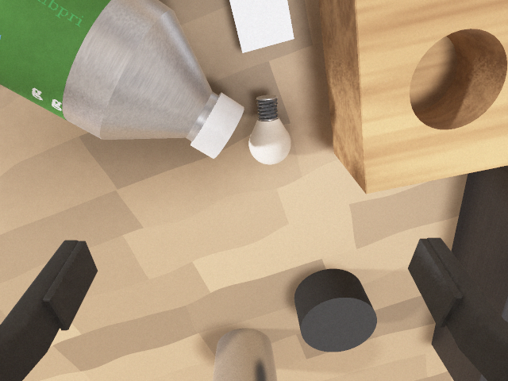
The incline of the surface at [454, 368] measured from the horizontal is 90°.
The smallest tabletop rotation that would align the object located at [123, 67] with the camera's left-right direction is 34°.
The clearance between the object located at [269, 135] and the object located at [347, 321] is 102 mm.
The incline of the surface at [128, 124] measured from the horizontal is 42°.
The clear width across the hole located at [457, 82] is 40 mm.
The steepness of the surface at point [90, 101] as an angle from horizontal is 17°.
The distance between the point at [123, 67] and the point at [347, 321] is 212 mm.
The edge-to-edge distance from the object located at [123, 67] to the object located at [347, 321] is 128 mm.
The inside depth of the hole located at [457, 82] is 33 mm.
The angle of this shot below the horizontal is 64°.
